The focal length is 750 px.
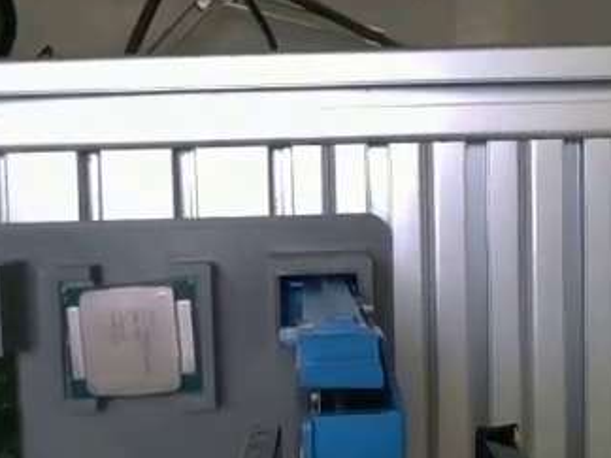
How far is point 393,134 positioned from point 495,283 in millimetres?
74

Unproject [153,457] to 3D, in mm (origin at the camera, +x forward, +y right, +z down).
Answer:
(304, -62, 93)

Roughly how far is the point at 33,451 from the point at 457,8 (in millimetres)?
981

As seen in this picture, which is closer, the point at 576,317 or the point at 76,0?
the point at 576,317

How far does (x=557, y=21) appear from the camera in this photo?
3.659ft

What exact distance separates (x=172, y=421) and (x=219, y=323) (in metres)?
0.045

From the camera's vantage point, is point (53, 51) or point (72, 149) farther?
point (53, 51)

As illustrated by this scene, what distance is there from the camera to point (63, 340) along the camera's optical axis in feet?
0.984

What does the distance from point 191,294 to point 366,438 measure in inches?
6.24

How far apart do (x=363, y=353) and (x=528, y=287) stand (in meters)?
0.161

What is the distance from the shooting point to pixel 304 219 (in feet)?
0.993

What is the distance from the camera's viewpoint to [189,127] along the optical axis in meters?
0.308

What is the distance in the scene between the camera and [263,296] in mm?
302

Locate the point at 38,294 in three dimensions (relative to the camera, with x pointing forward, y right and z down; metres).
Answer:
(0.303, -0.108, 0.027)

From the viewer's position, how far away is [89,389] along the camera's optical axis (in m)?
0.296

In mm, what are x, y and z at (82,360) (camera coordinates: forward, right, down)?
(296, -88, 52)

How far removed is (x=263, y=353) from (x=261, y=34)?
882mm

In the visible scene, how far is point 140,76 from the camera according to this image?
0.309 m

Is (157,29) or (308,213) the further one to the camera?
(157,29)

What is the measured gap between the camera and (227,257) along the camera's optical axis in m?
0.303

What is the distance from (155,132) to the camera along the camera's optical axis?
30.9 centimetres
